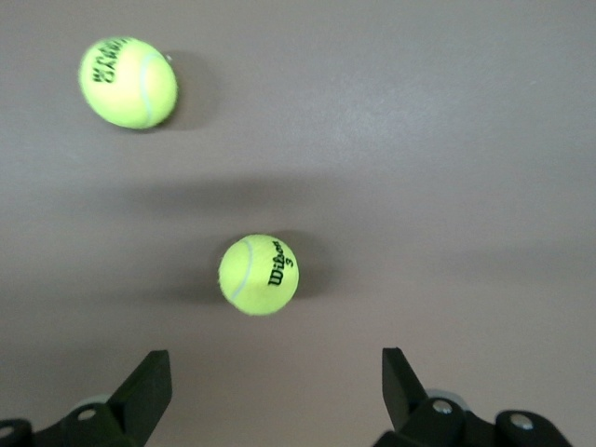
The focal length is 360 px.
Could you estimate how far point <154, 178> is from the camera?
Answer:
0.330 metres.
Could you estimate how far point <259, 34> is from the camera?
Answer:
0.304 metres.
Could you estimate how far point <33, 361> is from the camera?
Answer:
0.370 metres.
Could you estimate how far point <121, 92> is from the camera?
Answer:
0.259 metres.
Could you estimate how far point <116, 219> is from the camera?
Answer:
0.338 metres.
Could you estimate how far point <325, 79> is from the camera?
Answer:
0.310 metres.
